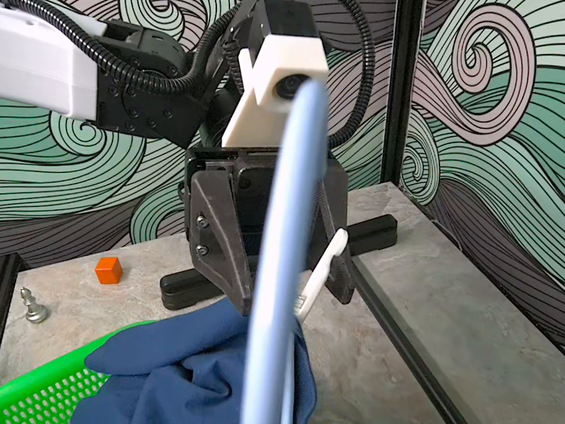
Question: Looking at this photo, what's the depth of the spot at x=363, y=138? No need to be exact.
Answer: Approx. 82cm

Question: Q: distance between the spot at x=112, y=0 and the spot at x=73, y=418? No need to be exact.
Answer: Approx. 50cm

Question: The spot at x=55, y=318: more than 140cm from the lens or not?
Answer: No

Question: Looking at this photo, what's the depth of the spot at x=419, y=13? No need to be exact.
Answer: Approx. 73cm

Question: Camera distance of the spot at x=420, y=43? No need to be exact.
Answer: Approx. 75cm

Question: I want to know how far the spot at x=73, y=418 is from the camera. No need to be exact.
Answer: Approx. 36cm

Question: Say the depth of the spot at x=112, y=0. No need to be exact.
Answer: Approx. 59cm

